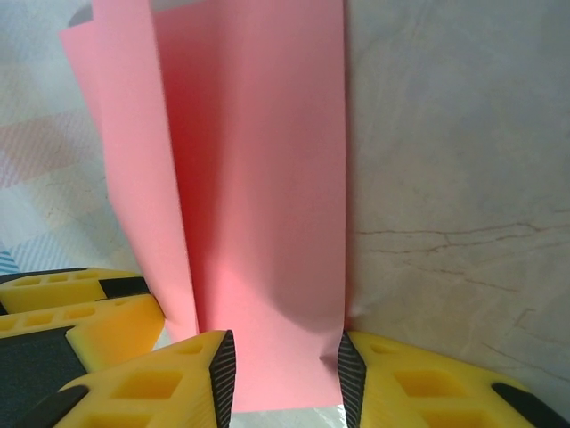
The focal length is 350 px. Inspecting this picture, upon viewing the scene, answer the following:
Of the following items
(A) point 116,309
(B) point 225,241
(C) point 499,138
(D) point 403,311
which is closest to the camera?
(C) point 499,138

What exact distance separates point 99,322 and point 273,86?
0.100 m

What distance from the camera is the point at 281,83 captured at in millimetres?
65

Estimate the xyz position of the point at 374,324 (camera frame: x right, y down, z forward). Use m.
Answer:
(0.022, 0.026, 0.083)

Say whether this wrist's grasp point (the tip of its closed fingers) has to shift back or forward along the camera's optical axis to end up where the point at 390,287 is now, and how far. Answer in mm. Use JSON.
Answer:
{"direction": "back", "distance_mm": 18}

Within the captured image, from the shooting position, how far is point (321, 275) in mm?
83

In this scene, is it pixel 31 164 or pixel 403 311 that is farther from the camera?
pixel 31 164

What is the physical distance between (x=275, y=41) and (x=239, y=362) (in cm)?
10.9

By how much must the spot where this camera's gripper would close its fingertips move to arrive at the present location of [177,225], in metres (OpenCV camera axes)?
(-0.033, -0.032, 0.016)

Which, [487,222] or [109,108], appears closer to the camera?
[487,222]

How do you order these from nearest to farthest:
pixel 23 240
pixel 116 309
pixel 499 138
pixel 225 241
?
pixel 499 138, pixel 225 241, pixel 116 309, pixel 23 240

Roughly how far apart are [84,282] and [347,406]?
13.1cm

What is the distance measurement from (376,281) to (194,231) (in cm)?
5.5

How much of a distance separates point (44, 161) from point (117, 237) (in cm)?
6.8

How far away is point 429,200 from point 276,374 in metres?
0.085

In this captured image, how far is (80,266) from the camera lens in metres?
0.249

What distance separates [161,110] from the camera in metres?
0.088

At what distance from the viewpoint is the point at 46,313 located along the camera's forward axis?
12.5 cm

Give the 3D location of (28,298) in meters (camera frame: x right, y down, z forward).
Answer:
(-0.109, 0.036, 0.150)

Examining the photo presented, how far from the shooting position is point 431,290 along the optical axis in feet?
0.223

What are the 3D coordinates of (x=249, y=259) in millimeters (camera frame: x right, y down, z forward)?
(-8, 12, 94)

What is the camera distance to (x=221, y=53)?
7.1cm

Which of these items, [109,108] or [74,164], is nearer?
[109,108]

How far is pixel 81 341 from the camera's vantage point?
112 millimetres

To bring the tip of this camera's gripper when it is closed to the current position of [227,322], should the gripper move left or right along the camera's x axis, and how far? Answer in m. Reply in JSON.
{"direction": "left", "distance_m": 0.019}

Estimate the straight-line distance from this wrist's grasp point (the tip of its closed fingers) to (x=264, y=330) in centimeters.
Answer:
1.6

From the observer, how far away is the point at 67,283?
156 millimetres
